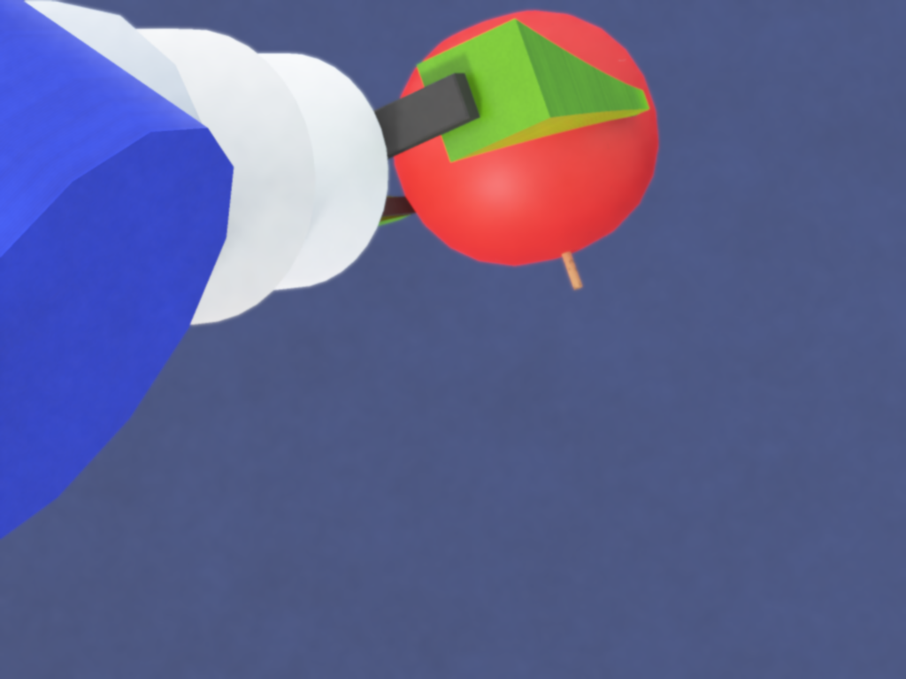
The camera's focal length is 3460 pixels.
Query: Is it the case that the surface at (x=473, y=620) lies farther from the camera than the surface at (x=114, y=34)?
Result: yes
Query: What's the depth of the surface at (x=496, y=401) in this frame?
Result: 6.6 ft
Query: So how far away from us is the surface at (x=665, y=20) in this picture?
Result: 7.0 ft
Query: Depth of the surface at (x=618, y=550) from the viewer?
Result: 6.5 ft
